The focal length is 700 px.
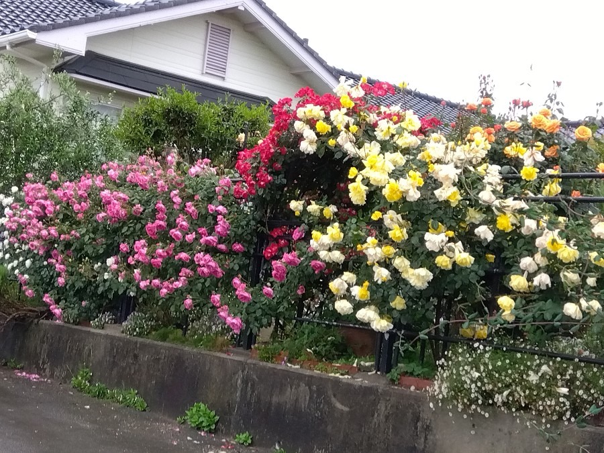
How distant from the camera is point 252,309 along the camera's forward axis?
16.5 feet

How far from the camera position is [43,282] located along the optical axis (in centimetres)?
710

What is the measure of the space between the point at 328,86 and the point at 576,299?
39.5ft

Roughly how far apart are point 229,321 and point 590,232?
2566 mm

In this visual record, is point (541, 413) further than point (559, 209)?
No

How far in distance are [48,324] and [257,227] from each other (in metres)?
2.75

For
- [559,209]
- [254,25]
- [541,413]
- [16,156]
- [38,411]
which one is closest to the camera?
[541,413]

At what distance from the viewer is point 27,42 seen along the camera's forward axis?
11.0 meters

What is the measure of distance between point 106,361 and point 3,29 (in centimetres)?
810

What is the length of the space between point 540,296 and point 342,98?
1756mm

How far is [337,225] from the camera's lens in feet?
13.5

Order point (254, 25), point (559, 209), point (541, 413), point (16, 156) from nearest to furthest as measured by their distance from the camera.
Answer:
point (541, 413) → point (559, 209) → point (16, 156) → point (254, 25)

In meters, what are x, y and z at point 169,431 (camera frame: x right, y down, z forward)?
(-0.96, 1.48, 5.06)

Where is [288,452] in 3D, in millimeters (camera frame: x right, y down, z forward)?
(-85, 1470, 4562)

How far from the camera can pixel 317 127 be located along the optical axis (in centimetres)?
444

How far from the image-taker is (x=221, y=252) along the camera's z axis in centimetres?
547

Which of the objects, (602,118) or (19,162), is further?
(19,162)

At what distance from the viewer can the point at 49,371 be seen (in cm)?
670

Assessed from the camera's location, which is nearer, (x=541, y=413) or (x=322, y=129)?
(x=541, y=413)

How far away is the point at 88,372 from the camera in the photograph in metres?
6.20

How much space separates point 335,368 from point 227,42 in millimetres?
10892

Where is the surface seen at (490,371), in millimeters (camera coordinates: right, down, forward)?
(989, 761, 3686)

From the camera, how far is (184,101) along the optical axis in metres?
9.48
